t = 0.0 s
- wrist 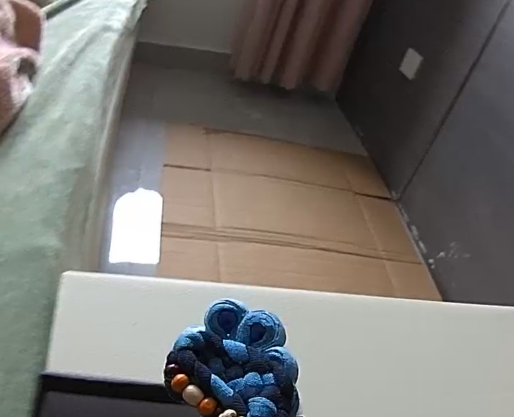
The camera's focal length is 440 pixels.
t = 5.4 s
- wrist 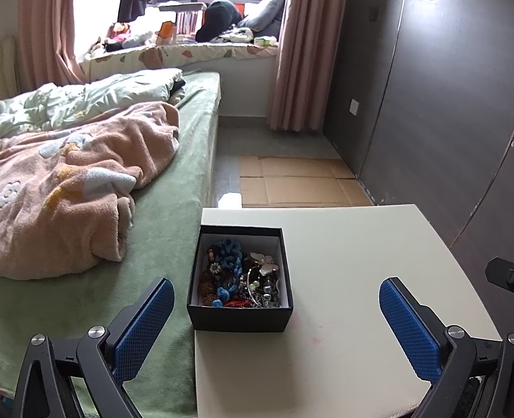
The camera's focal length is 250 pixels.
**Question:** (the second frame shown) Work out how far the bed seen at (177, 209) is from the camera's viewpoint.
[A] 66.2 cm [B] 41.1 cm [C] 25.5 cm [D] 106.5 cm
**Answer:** B

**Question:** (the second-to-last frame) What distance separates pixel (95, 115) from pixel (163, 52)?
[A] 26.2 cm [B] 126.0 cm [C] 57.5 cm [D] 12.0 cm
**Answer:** B

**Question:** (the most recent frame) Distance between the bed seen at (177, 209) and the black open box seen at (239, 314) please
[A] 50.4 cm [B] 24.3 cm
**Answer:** B

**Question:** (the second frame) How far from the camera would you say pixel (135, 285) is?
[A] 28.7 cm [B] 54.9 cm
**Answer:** A

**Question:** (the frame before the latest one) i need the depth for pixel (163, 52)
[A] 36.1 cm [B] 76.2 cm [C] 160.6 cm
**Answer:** C

